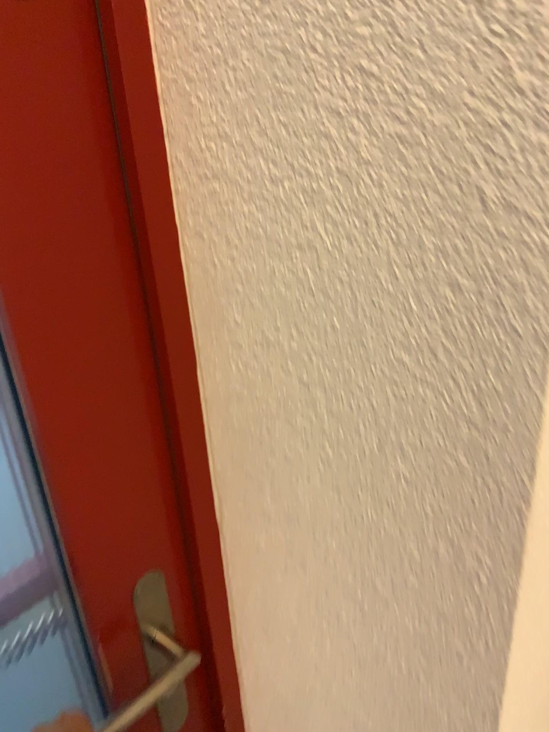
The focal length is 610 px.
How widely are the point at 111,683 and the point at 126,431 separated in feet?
0.84

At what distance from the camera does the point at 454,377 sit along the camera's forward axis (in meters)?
0.37

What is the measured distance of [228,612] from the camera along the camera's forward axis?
0.66m

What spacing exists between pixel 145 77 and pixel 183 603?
1.65ft

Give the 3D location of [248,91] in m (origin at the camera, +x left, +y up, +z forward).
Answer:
(0.02, 0.17, 0.40)

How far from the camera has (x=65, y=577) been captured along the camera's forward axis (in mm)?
535

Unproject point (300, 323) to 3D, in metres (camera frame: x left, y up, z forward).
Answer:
(-0.02, 0.03, 0.44)

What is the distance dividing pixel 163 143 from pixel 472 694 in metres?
0.47

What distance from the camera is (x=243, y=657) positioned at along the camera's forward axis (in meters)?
0.70

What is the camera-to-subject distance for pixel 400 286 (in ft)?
1.24

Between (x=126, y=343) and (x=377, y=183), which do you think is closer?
(x=377, y=183)

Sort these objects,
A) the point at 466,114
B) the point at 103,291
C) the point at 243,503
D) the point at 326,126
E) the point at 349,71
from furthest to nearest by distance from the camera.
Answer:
the point at 243,503 > the point at 103,291 > the point at 326,126 > the point at 349,71 > the point at 466,114

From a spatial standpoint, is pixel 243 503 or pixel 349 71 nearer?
pixel 349 71

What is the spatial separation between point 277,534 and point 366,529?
4.8 inches

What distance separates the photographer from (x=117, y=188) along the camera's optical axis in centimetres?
49

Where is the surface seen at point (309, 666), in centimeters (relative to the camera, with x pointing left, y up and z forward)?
(-3, -30, 60)

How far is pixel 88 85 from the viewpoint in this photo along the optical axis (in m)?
0.44

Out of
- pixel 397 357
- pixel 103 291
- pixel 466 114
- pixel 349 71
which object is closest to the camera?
pixel 466 114

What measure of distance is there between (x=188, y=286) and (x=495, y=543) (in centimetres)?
31

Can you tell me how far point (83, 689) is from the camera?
0.59 metres

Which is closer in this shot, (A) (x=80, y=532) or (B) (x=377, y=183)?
(B) (x=377, y=183)

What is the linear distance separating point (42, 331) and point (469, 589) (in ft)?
1.17

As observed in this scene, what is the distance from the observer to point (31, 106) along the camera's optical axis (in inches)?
16.3
